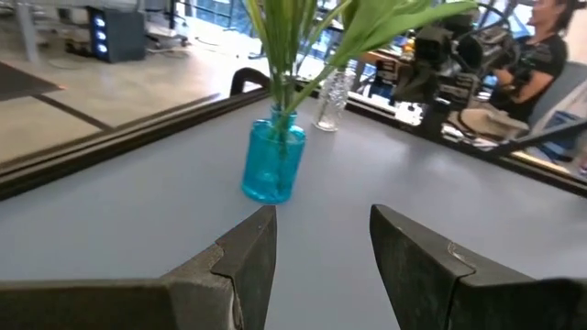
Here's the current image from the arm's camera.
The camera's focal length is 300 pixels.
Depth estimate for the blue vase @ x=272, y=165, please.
I'd estimate 33.4 centimetres.
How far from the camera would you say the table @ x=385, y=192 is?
Roughly 43.5 centimetres from the viewpoint.
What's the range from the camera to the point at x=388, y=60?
Somewhere near 56.2 centimetres.
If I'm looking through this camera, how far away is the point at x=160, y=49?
The depth is 372.3 centimetres.
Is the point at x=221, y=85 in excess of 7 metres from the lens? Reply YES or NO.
NO
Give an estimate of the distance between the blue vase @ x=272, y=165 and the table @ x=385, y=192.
It comes to 19.1 centimetres.
